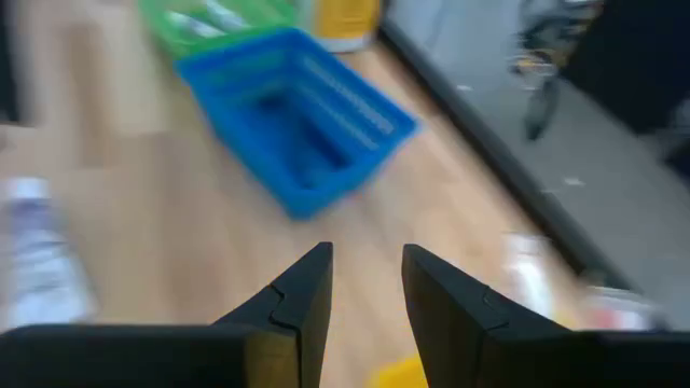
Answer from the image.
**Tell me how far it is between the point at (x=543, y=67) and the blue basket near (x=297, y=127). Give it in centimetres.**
226.0 centimetres

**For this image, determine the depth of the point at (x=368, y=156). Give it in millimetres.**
225 millimetres

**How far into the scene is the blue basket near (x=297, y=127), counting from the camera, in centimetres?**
30.7 centimetres

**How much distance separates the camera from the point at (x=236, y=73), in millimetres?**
288 millimetres

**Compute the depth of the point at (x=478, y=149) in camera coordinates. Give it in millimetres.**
325 millimetres

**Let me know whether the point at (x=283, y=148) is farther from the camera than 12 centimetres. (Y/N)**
Y

